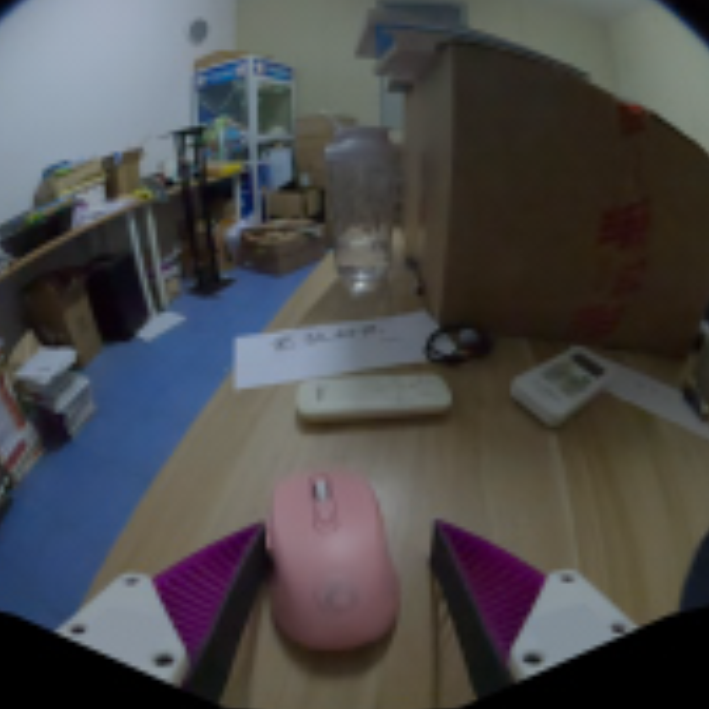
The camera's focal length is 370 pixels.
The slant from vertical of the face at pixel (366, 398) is 88 deg.
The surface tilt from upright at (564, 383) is 89 deg.
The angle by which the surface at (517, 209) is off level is 90 deg.
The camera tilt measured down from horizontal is 33 deg.
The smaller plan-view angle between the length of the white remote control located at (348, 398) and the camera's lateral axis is 4 deg.
